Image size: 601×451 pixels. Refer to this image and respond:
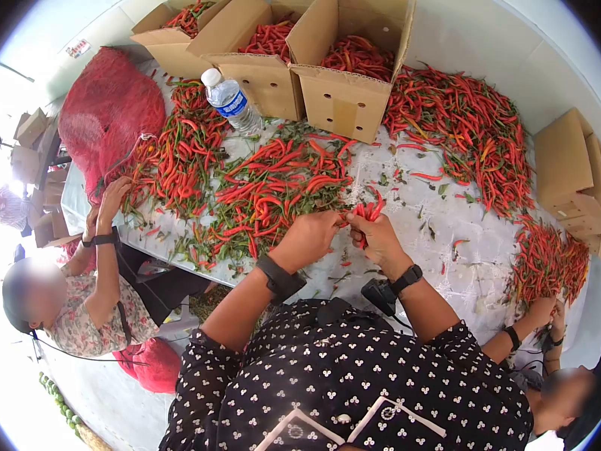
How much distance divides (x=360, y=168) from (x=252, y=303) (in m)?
0.354

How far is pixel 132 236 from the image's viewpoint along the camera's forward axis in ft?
1.714

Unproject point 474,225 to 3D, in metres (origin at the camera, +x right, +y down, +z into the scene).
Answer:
(0.426, -0.007, 0.449)

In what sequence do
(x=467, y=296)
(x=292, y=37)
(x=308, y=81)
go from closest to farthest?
(x=292, y=37) → (x=308, y=81) → (x=467, y=296)

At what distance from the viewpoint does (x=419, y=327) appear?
31.8 cm

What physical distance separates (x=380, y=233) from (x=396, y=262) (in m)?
0.054

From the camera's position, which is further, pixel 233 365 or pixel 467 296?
pixel 467 296

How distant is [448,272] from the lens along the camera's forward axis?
445mm

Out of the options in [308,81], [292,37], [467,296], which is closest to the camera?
[292,37]

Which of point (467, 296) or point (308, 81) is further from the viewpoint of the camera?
point (467, 296)

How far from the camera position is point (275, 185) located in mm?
486

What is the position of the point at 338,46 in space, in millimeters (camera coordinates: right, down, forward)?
(84, -403, 398)

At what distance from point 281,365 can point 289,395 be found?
0.041m

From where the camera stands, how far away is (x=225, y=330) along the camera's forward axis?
0.291 m

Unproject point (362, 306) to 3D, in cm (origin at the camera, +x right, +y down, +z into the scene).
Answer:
(13.2, 16.9, 45.3)

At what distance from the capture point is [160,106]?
0.544 m

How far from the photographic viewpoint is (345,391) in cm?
16.4

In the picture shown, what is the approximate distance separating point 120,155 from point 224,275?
0.519 m

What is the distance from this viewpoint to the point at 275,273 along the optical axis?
0.331 metres

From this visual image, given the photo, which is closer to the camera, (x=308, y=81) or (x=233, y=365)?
(x=233, y=365)

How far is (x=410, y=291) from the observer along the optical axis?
1.103 ft

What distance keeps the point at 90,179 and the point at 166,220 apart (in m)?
0.418

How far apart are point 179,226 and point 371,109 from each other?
487 millimetres
